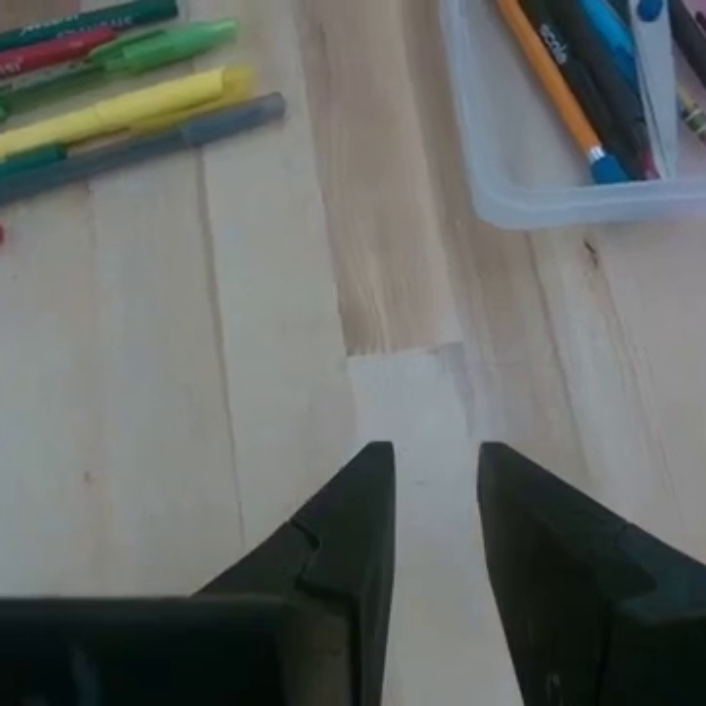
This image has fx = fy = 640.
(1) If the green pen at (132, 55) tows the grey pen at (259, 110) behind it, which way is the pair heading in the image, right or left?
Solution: left
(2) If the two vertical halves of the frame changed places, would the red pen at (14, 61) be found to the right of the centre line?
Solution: yes
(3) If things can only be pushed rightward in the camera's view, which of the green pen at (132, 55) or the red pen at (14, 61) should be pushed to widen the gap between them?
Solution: the green pen
